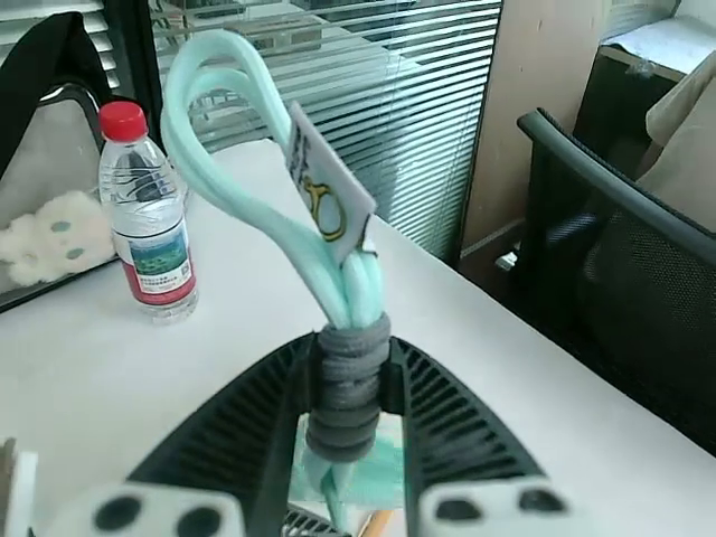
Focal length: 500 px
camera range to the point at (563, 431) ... 48.5 cm
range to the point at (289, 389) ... 11.0 cm
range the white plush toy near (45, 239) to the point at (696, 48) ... 164.9 cm
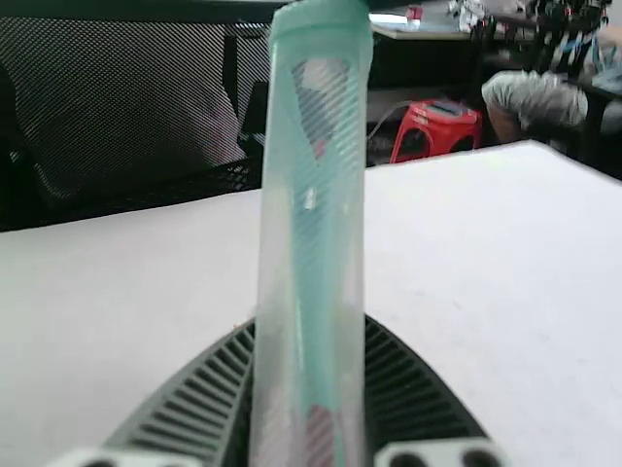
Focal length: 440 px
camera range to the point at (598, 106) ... 134.3 cm
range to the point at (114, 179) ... 64.4 cm
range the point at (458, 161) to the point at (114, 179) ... 51.6 cm
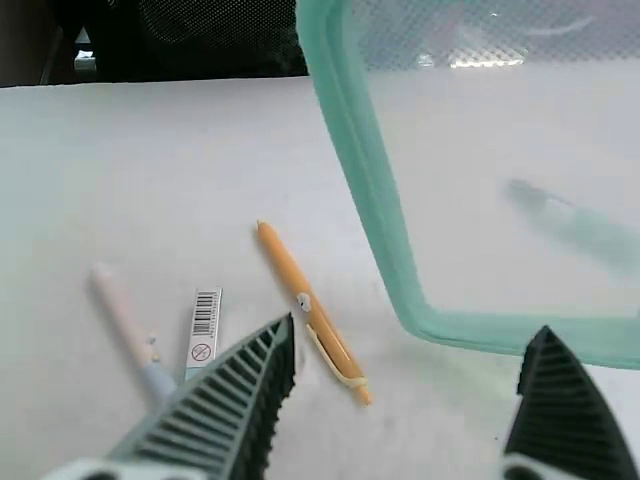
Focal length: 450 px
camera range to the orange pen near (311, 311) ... 26.4 cm
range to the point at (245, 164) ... 33.9 cm
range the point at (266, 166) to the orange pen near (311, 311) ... 12.7 cm
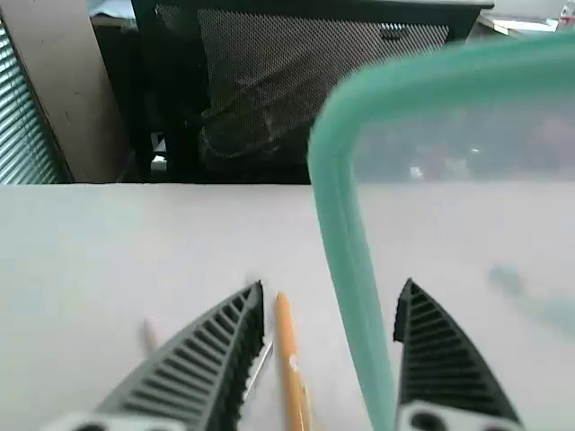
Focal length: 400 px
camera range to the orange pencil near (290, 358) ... 28.9 cm
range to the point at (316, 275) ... 35.8 cm
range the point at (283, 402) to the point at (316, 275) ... 11.8 cm
